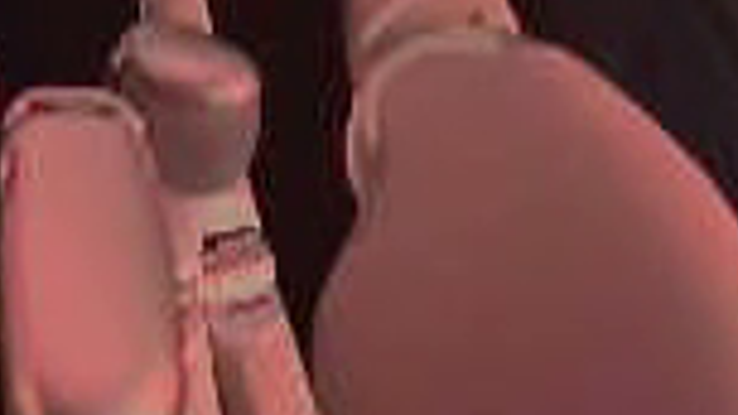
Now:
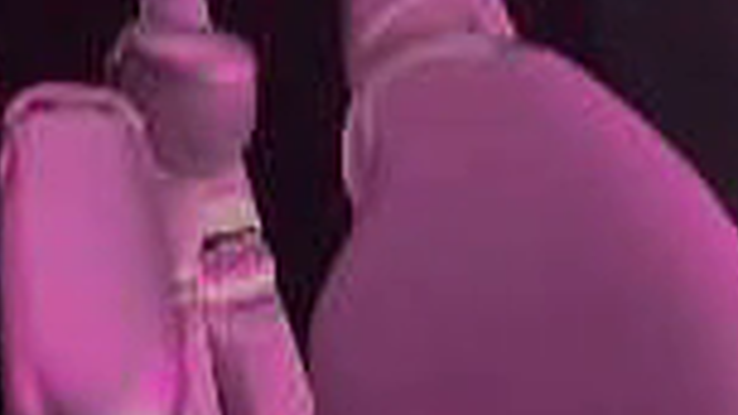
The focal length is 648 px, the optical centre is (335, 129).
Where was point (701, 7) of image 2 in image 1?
[678, 49]
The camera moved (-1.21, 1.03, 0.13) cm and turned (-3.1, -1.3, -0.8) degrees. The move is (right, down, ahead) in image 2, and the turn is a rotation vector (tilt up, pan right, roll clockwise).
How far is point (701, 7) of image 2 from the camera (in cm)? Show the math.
Same point in image 1: (678, 49)
Lens distortion: too large to triangulate
Depth by eye ≈ 92.5 cm
